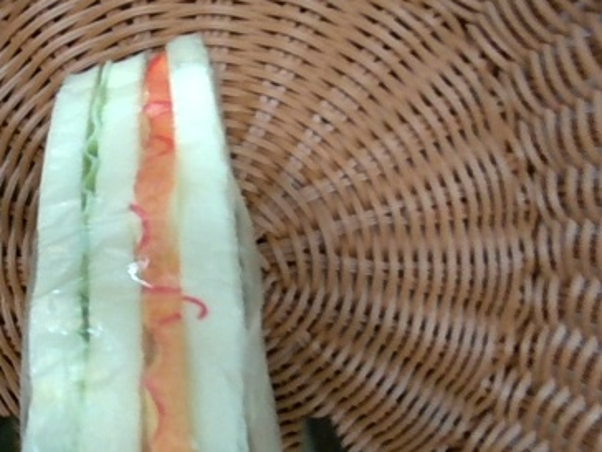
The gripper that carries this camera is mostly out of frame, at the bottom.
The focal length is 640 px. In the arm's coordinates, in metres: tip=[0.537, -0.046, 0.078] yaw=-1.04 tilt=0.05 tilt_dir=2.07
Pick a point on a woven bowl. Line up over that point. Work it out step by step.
Woven bowl: pixel (473, 60)
Going straight down, the gripper lands at: (163, 441)
Offset right in the image ~ 0.094 m
Offset up in the image ~ 0.099 m
Image right, in the arm's axes = (cos(yaw), sin(yaw)) = (cos(-1.04), sin(-1.04)) = (0.506, -0.862)
Image up, in the arm's axes = (-sin(yaw), cos(yaw)) = (0.862, 0.506)
Move = offset right * image right + offset up * image up = 0.094 * (0.506, -0.862) + 0.099 * (0.862, 0.506) = (0.133, -0.031) m
Target = tip + move = (0.537, -0.046) + (0.133, -0.031) = (0.670, -0.077) m
Distance to move = sqrt(0.133**2 + (-0.031)**2) = 0.137 m
Lined up before moving (within 0.02 m)? 0.137 >= 0.02, so no
